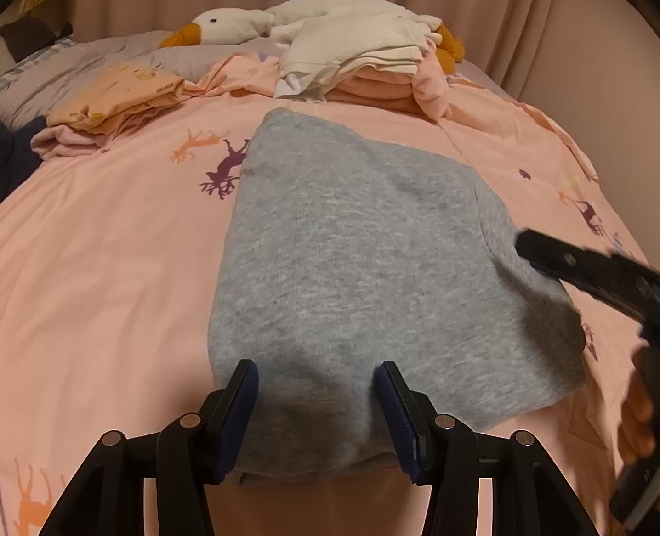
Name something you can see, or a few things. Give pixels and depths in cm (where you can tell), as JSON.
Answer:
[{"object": "folded grey garment", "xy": [357, 265], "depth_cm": 13.1}, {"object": "pink bedspread", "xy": [91, 279], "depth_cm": 14.9}, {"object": "goose plush", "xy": [229, 26]}]

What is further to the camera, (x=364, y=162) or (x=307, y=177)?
(x=364, y=162)

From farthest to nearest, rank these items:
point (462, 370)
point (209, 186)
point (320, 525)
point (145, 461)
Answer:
point (209, 186)
point (462, 370)
point (320, 525)
point (145, 461)

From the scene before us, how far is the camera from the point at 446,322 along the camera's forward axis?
13.8cm

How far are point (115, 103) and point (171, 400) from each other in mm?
358

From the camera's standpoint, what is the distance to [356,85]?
0.399m

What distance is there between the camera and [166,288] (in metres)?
0.159

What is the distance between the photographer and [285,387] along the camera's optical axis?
0.105m

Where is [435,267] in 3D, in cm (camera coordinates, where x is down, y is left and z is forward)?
(-0.1, -6.0, 15.3)

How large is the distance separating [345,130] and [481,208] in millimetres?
122

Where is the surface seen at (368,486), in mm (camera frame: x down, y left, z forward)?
(103, -20, 105)

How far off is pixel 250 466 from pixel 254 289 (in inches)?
3.11

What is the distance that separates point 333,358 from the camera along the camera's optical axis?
11.0cm

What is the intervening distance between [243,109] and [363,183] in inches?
11.49

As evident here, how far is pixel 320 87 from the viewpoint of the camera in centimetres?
38.8

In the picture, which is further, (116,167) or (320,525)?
(116,167)

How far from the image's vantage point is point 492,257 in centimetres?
17.0

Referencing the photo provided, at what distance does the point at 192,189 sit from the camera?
0.742 ft
